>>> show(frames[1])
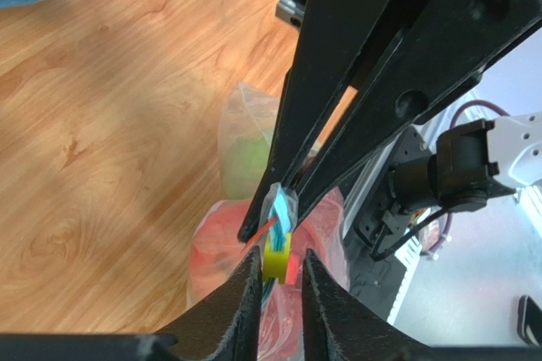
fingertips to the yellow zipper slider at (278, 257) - 1.1 centimeters.
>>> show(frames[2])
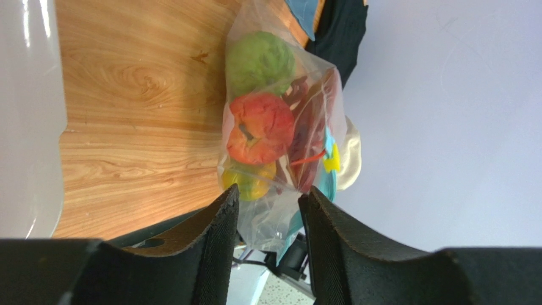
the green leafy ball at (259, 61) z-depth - 23.1 centimeters.
